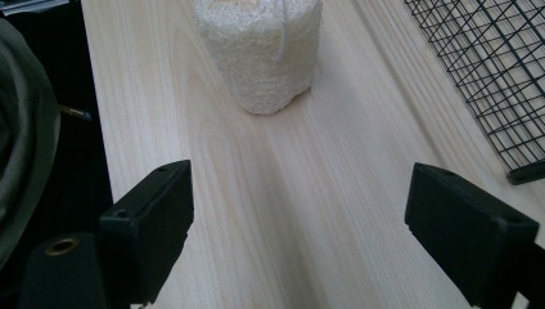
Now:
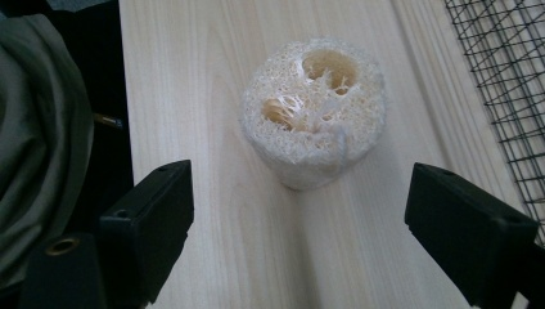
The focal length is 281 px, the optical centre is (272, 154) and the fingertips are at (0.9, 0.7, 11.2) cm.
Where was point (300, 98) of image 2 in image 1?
out of view
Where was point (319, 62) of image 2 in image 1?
out of view
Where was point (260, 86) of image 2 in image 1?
out of view
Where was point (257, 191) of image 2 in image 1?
[225, 123]
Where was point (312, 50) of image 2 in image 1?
out of view
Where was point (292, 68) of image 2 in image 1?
out of view
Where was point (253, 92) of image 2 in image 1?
out of view
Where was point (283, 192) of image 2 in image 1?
[250, 121]
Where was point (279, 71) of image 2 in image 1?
out of view
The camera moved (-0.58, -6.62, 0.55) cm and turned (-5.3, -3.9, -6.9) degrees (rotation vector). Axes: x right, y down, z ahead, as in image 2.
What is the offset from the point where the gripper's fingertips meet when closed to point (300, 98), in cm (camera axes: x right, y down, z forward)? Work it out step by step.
In image 1: out of view, so can't triangulate
Depth ≈ 11.4 cm
Right of the camera = (x − centre x) × depth ÷ focal length = (300 − 272) × 11.4 ÷ 281 = 1.1 cm
Down from the camera = (y − centre y) × depth ÷ focal length = (98 − 154) × 11.4 ÷ 281 = -2.3 cm
Offset = (right, down, depth) − fingertips = (1.1, -2.3, 11.4) − (0.9, 0.7, 11.2) = (0.2, -3.0, 0.2) cm
Between the fingers? no
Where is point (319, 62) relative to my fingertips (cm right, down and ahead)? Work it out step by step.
In image 1: out of view, so can't triangulate
Depth ≈ 12.0 cm
Right of the camera = (x − centre x) × depth ÷ focal length = (319 − 272) × 12.0 ÷ 281 = 2.0 cm
Down from the camera = (y − centre y) × depth ÷ focal length = (62 − 154) × 12.0 ÷ 281 = -3.9 cm
Offset = (right, down, depth) − fingertips = (2.0, -3.9, 12.0) − (0.9, 0.7, 11.2) = (1.1, -4.6, 0.8) cm
Between the fingers? no
